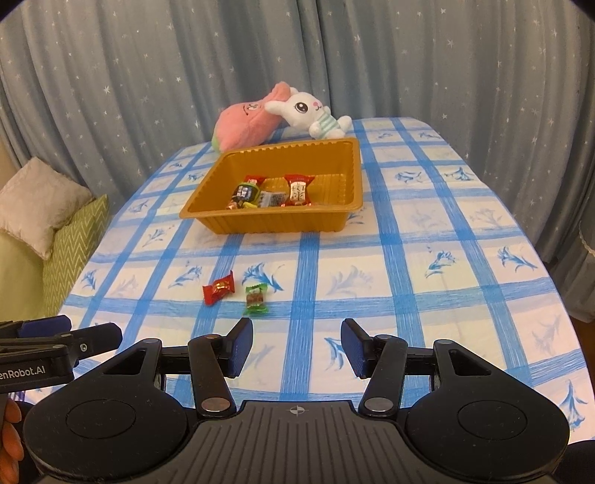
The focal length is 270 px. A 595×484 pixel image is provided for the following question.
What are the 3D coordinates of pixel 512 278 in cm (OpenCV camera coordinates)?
(28.0, 2.8, 28.2)

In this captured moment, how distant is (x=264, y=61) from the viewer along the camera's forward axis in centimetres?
75.2

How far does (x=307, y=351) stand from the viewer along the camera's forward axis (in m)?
0.279

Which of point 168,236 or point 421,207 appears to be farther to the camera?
point 168,236

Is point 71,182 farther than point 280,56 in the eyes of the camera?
Yes

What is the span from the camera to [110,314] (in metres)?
0.359

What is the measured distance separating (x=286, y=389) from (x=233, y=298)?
142mm

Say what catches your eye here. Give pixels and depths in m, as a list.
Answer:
- white plush rabbit [311, 114]: 0.561 m
- orange tray [238, 220]: 0.405 m
- pink plush toy [245, 123]: 0.601 m
- dark packet [244, 194]: 0.488 m

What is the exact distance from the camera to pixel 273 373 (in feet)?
0.877

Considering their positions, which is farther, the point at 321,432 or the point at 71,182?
the point at 71,182

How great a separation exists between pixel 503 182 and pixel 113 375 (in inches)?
52.32

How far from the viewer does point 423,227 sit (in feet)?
1.253

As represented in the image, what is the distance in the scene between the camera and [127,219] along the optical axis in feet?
1.841

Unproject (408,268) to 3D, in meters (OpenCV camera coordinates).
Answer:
(0.141, 0.014, 0.334)

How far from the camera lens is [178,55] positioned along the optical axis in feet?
2.154

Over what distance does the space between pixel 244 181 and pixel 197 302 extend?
26.1cm

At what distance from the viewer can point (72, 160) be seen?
93.9 centimetres

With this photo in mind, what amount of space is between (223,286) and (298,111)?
425 millimetres
